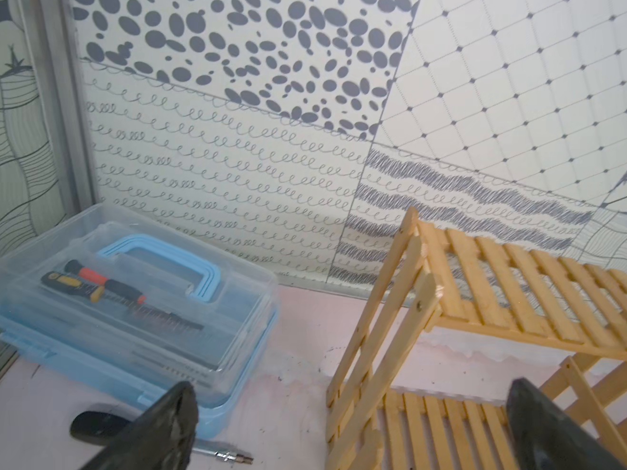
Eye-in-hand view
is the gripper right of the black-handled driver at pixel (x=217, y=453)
yes
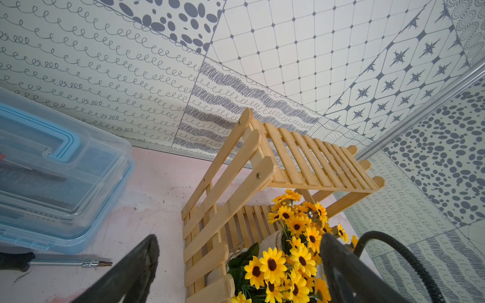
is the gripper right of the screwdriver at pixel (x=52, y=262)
yes
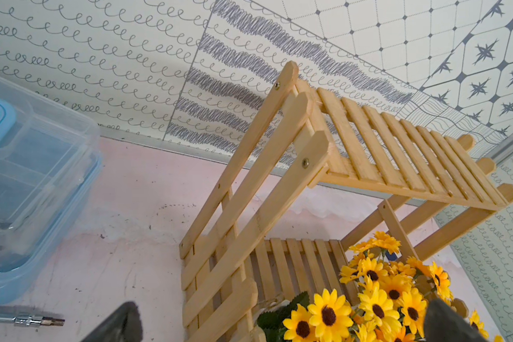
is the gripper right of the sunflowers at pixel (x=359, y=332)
no
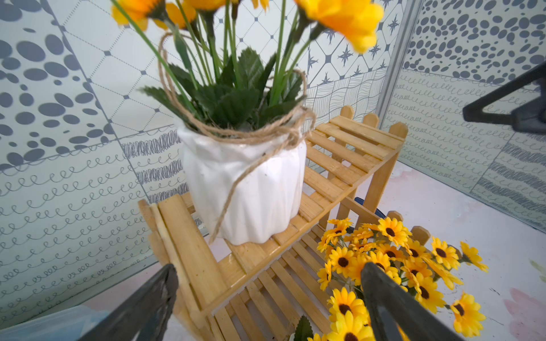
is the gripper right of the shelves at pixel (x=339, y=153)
no
